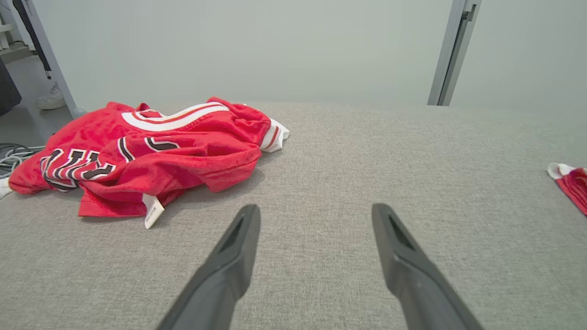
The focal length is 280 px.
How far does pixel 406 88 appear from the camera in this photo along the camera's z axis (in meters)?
0.630

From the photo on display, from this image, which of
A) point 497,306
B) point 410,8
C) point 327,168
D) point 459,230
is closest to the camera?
point 497,306

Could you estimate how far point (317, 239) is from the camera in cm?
20.3

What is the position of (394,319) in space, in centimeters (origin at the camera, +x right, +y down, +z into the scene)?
(5.9, 9.1, 15.8)

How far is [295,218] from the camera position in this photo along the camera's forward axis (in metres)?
0.221

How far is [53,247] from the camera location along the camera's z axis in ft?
0.714

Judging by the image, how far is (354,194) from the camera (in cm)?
23.8

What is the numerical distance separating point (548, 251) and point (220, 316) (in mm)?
231

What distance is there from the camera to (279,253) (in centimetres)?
19.7

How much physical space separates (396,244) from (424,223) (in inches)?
5.81

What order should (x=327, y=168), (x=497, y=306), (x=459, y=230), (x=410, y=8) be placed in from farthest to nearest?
1. (x=410, y=8)
2. (x=327, y=168)
3. (x=459, y=230)
4. (x=497, y=306)

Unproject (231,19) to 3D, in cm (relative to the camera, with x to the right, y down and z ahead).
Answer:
(-12.5, -29.6, 59.1)

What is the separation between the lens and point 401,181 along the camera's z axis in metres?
0.247

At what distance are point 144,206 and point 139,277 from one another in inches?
2.47

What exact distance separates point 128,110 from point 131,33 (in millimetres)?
380

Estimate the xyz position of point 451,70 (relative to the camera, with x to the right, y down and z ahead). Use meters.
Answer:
(0.348, -0.210, 0.593)

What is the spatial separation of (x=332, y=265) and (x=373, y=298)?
1.32 inches

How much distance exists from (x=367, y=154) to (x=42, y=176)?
0.978 ft

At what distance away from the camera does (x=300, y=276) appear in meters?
0.182

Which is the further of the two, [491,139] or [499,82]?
[499,82]

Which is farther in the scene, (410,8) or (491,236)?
(410,8)

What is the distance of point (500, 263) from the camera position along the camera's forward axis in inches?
6.97

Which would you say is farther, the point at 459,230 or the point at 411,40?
the point at 411,40
